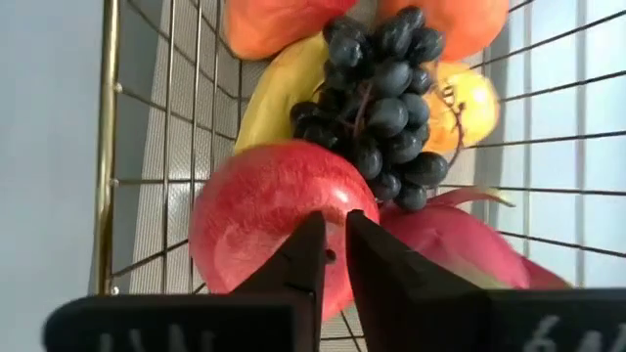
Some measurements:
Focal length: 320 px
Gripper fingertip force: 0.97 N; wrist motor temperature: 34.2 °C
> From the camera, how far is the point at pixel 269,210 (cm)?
11.2 cm
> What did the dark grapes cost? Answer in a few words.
Can't tell from the photo.
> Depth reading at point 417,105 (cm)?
15.8 cm
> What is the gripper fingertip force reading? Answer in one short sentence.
The gripper fingertip force is 0.97 N.
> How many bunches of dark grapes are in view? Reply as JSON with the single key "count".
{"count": 1}
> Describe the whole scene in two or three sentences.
A black gripper reaches over a wire basket holding colorful fruit. A large round red fruit is closest to the gripper, with dark grapes, a pink fruit and several yellow and orange fruits around it.
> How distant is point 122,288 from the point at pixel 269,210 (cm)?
15.4 cm
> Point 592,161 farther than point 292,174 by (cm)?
16.3 cm
